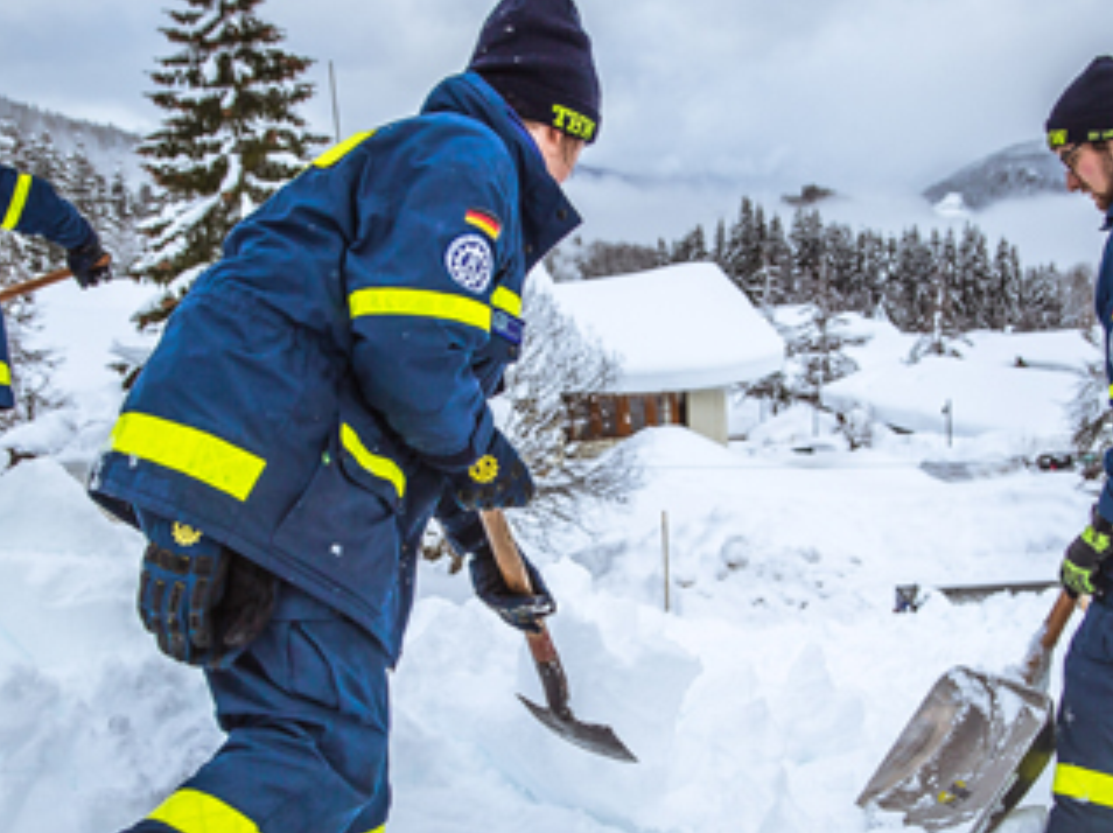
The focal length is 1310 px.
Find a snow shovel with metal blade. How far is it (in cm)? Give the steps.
Pixel: (974, 743)
Endpoints: (908, 820), (1076, 603)
Size in pixels = sqrt((1076 - 908)^2 + (820 - 603)^2) = 274 px
True size: about 56.6 cm
Depth = focal length * true size / size in pixels = 1310 * 56.6 / 274 = 270.6 cm
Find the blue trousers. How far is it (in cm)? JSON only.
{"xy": [257, 827], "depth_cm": 157.9}
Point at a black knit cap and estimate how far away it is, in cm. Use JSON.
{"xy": [540, 61], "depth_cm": 206.6}
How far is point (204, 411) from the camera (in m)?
1.700
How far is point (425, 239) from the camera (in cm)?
172.5
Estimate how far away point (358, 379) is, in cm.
178.1
